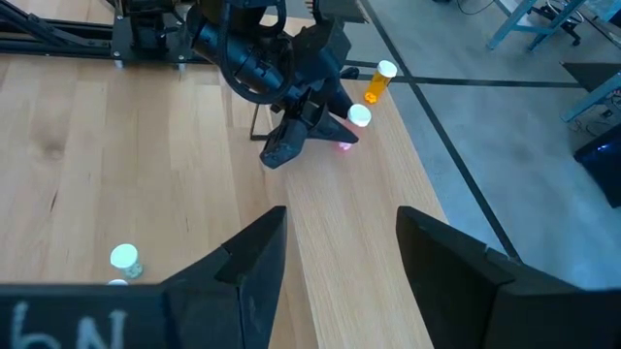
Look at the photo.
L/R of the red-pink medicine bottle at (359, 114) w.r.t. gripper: right
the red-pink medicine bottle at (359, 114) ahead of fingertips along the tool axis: 28.6 cm
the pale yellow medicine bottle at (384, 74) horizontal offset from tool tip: right 9.2 cm
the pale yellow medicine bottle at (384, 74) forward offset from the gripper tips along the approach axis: 35.5 cm
